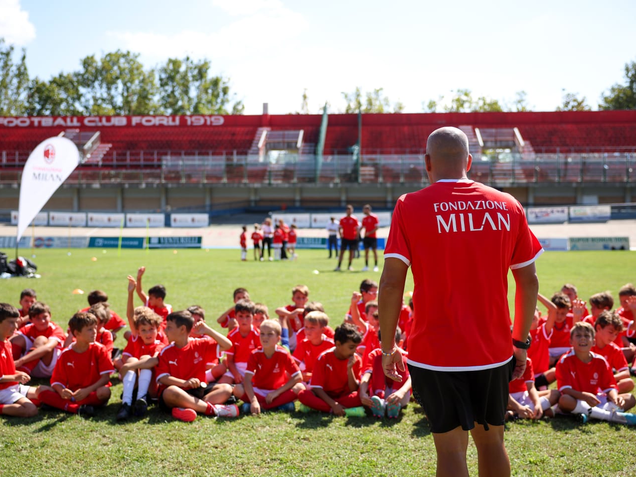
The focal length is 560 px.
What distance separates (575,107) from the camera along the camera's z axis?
2865 inches

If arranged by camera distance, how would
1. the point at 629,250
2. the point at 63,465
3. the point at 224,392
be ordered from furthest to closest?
the point at 629,250 > the point at 224,392 > the point at 63,465

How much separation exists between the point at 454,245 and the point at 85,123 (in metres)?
53.2

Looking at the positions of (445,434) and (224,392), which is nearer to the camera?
(445,434)

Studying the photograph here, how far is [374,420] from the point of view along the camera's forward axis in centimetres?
496

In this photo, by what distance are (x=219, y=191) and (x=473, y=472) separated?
40.2 m

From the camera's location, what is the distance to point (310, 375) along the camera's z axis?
6.02m

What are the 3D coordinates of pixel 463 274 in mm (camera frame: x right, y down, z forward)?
(668, 167, 2583)

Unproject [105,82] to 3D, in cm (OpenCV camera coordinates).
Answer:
(-2526, -1853, 6758)

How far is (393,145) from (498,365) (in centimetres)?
4392

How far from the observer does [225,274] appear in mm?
15888

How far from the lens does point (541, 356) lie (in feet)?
19.5

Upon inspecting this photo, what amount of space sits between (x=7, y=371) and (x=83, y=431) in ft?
3.81

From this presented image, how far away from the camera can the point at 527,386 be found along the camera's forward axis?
508 cm

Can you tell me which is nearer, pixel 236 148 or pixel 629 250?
pixel 629 250

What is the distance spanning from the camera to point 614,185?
128 feet

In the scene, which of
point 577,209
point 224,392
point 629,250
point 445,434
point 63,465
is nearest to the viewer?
point 445,434

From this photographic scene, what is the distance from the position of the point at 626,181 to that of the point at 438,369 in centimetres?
4142

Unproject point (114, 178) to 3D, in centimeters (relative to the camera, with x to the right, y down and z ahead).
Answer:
(-1511, -448, 4210)

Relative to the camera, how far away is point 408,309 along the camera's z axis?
6.94 meters

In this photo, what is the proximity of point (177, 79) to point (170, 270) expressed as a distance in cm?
5686

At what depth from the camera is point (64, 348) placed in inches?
252

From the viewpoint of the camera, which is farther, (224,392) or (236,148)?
(236,148)
